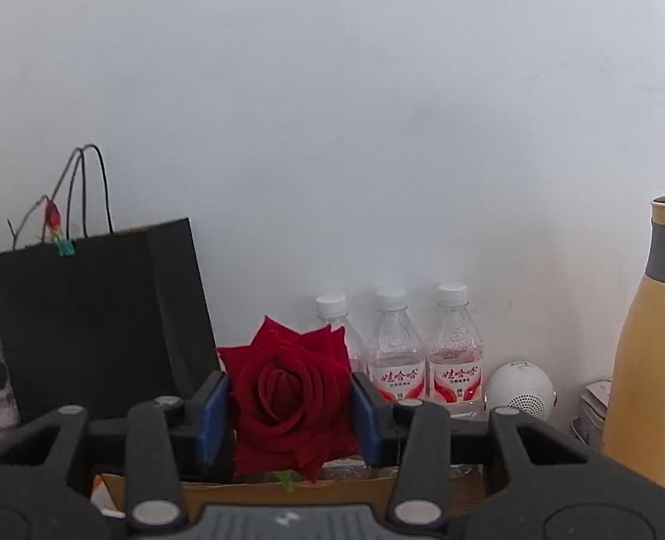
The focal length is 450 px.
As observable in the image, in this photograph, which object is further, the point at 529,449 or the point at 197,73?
the point at 197,73

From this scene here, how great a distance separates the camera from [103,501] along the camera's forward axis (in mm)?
366

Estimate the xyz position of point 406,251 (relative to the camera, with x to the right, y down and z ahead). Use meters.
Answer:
(0.079, -0.020, 0.470)

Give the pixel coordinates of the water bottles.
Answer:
(396, 354)

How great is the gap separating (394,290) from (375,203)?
93mm

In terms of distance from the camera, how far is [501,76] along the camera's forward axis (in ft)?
1.397

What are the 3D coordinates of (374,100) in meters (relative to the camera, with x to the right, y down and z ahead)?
(0.047, -0.177, 0.443)

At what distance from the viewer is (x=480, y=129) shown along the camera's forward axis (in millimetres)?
440

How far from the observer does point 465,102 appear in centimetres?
43.5

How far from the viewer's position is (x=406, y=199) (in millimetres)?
460

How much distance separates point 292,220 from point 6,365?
1.273 ft

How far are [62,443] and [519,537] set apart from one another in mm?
78

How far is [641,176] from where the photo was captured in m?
0.431

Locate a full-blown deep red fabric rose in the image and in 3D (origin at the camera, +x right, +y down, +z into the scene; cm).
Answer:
(290, 398), at (-1.2, 3.8, 12.6)

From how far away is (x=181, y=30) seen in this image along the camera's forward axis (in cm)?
43.9

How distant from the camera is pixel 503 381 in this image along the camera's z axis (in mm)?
441

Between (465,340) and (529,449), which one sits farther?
(465,340)

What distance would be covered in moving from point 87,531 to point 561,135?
516mm
